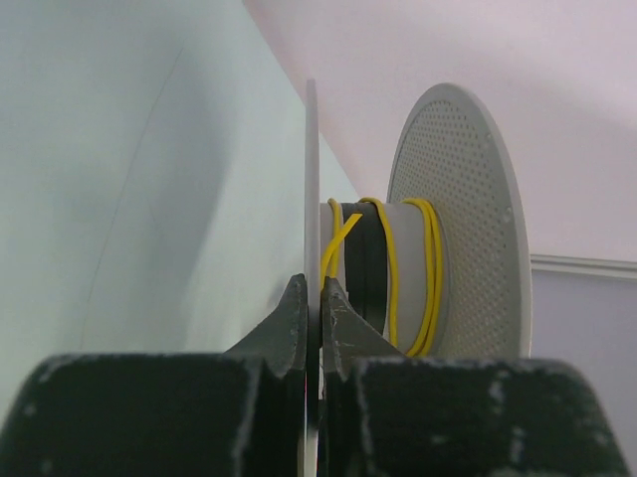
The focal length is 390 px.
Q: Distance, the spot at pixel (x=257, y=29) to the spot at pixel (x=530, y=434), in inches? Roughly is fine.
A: 16 inches.
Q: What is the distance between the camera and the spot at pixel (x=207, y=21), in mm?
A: 302 millimeters.
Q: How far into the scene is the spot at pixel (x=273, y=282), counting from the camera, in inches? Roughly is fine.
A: 17 inches.
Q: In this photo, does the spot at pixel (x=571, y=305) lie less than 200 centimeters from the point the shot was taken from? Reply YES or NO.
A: YES.
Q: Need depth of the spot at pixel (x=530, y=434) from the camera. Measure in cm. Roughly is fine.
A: 3 centimeters.
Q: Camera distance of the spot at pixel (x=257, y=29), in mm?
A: 363 millimeters.
